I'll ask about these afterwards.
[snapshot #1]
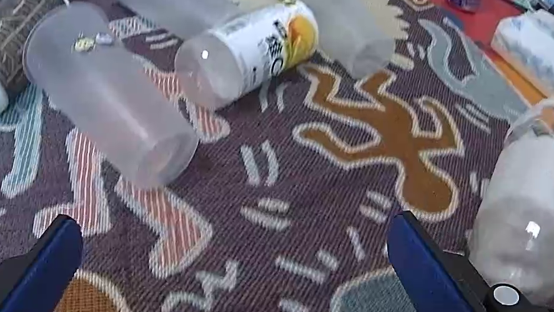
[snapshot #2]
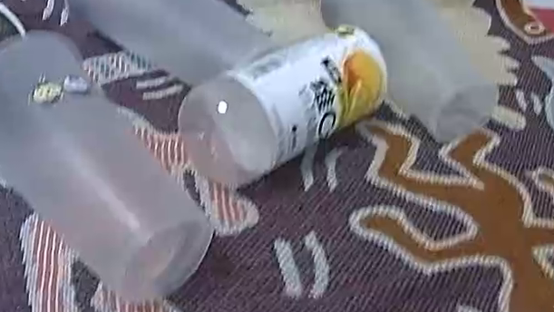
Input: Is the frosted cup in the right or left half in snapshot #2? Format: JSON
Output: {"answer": "left"}
